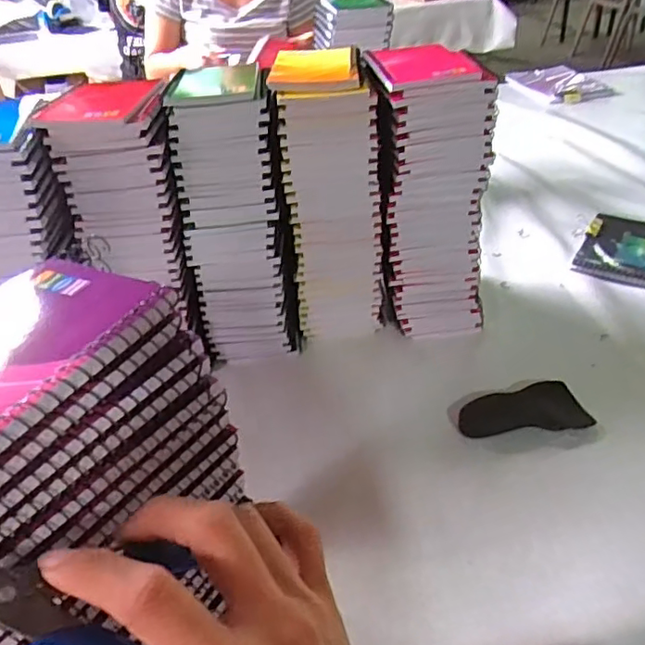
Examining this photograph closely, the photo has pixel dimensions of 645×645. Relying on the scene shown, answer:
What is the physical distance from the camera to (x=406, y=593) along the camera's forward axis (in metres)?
0.417

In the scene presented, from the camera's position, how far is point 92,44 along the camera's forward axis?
7.243 feet

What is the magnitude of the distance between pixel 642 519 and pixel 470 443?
14.3cm

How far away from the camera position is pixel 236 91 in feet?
1.681

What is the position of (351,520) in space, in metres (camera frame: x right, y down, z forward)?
(0.024, 0.160, 0.473)

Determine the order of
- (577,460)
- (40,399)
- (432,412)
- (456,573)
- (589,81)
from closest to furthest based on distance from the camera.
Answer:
(40,399), (456,573), (577,460), (432,412), (589,81)

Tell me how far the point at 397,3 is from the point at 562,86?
51.65 inches

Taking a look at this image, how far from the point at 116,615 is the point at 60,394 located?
0.249 feet

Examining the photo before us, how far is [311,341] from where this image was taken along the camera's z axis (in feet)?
2.137

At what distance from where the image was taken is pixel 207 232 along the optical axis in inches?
21.84

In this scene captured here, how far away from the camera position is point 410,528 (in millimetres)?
464

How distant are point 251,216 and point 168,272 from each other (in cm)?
9.6

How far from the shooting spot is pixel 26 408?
19.6cm

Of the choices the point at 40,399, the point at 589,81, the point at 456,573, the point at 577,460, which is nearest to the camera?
the point at 40,399

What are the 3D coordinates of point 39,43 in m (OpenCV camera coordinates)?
(-1.058, -1.044, 2.189)

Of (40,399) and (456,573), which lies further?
(456,573)

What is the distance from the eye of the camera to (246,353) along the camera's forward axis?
639 millimetres

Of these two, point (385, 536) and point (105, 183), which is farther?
point (105, 183)

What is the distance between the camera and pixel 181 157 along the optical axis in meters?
0.519

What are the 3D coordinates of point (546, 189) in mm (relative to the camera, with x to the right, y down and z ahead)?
(345, -205, 903)

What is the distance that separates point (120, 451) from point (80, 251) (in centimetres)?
36.5

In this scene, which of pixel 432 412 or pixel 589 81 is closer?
pixel 432 412

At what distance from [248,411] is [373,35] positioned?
540 millimetres
